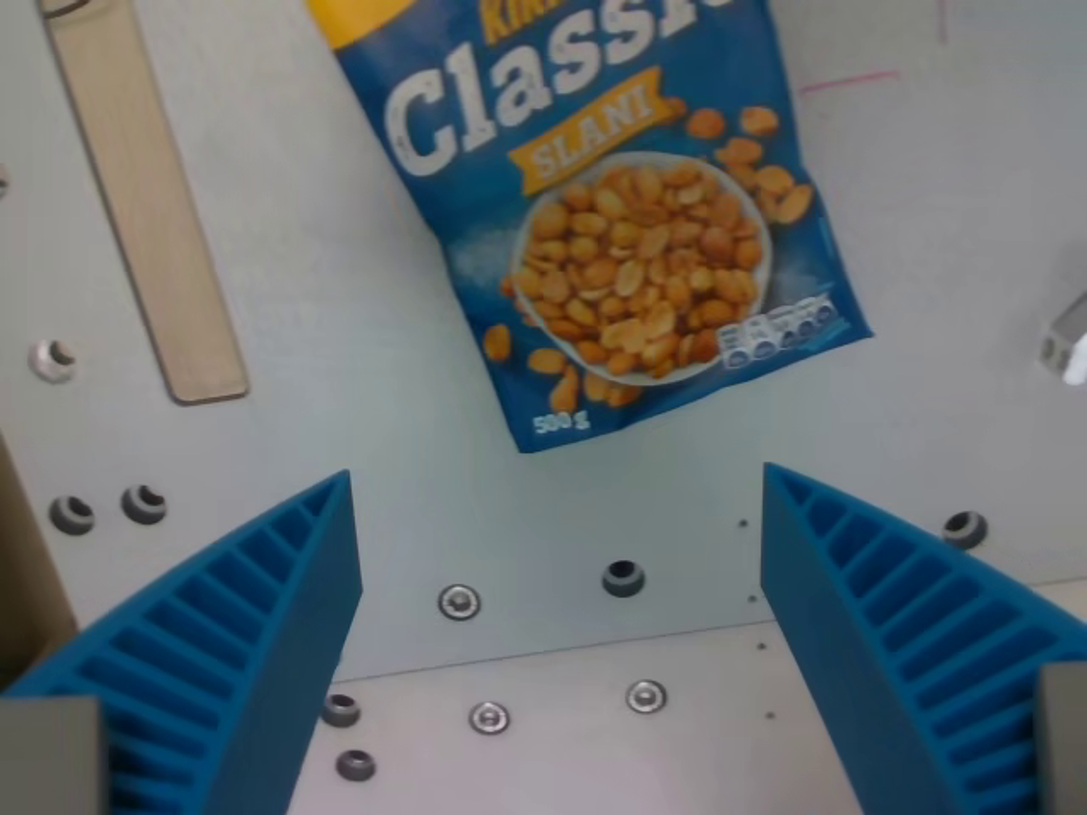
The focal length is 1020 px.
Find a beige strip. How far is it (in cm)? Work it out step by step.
Position in the image: (99, 41)
Opposite edges: (113, 215), (189, 191)
Size in pixels = √((189 - 113)² + (215 - 191)²) = 80 px
Real size ≈ 3.0 cm
Depth = focal length × real size / size in pixels = 1020 × 3.0 / 80 = 38.2 cm
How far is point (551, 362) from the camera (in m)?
0.377
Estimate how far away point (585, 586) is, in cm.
43.7
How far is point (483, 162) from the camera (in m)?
0.337
